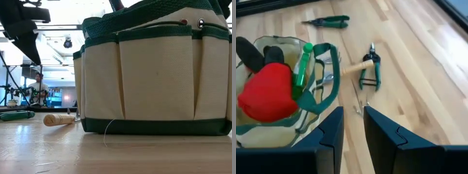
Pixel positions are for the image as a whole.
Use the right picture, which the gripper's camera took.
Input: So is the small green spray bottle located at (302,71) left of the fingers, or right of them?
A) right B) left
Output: B
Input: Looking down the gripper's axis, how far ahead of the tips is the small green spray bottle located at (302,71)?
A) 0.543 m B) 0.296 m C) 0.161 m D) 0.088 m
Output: C
